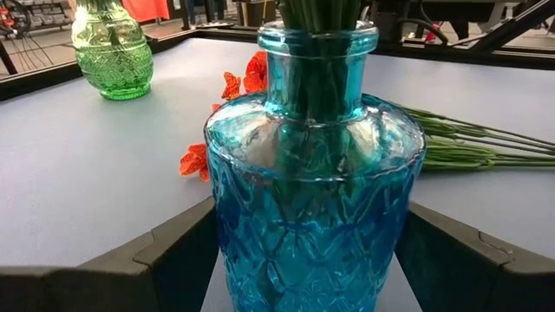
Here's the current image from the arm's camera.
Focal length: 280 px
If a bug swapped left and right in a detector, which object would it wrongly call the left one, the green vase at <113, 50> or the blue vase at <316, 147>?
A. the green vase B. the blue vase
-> B.
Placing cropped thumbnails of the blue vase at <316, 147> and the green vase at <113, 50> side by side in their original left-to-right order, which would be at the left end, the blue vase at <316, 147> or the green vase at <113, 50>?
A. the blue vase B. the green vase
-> B.
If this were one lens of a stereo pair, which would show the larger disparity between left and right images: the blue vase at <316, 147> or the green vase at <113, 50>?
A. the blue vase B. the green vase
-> A.
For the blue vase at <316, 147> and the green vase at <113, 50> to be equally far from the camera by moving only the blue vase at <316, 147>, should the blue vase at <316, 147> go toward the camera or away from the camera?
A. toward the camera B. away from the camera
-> B.
